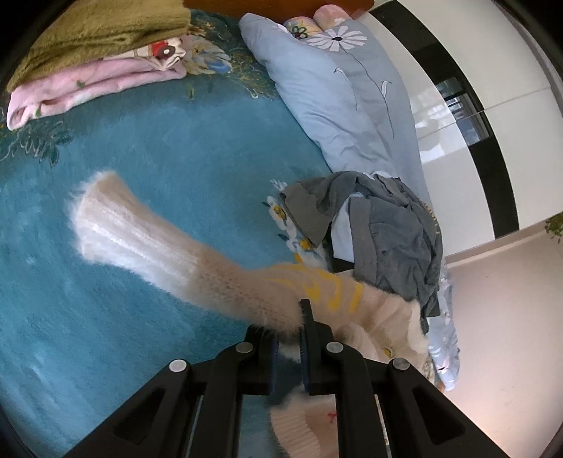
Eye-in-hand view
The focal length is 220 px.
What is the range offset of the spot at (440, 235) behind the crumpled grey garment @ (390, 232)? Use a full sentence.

The spot at (440, 235) is farther from the camera than the crumpled grey garment @ (390, 232) by 9.1 cm.

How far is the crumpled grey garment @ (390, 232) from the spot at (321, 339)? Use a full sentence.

A string stretched from the crumpled grey garment @ (390, 232) to the spot at (321, 339) would measure 33.7 cm.

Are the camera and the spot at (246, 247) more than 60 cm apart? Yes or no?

no

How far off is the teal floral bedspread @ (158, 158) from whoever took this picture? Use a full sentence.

The distance between the lens and the teal floral bedspread @ (158, 158) is 21.0 cm.

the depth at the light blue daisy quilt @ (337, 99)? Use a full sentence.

The photo places the light blue daisy quilt @ (337, 99) at a depth of 40.4 cm.

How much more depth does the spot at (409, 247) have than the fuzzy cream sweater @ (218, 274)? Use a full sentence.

The spot at (409, 247) is more remote from the camera than the fuzzy cream sweater @ (218, 274) by 28.6 cm.

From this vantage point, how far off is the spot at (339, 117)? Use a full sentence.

The camera sees the spot at (339, 117) at a depth of 42.4 cm.

